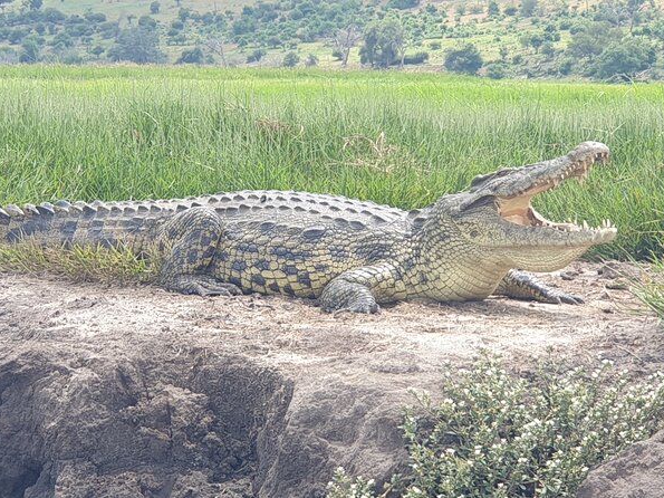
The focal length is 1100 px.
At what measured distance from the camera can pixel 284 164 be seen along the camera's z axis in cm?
849

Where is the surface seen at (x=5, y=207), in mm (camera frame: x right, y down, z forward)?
(-2056, -263, 6885)

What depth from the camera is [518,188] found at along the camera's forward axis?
5.79 metres

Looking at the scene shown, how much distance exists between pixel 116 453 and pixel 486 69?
182 ft

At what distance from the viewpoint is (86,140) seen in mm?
8521

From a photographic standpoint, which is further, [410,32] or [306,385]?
[410,32]

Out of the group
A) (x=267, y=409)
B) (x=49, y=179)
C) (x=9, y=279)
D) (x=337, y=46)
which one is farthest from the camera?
(x=337, y=46)

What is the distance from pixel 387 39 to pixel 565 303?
60.0 meters

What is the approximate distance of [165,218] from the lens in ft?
22.0

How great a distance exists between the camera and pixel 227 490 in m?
4.16

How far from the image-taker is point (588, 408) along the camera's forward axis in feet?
12.2

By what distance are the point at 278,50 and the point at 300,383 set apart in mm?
73116

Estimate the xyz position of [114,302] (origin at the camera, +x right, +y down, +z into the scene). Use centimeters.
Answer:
(-112, 27, 561)

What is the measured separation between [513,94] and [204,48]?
61329 mm

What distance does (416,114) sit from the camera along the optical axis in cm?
1023

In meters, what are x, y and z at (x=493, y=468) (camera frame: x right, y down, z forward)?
(0.52, 0.71, 3.53)

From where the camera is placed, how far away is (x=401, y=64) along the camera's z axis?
6532 cm

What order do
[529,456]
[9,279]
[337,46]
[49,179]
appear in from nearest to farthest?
[529,456]
[9,279]
[49,179]
[337,46]

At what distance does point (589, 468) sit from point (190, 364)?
1763mm

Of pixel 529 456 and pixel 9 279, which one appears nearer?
pixel 529 456

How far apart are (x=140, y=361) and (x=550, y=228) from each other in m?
2.30

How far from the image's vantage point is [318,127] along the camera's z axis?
917 centimetres

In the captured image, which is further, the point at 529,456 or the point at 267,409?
the point at 267,409
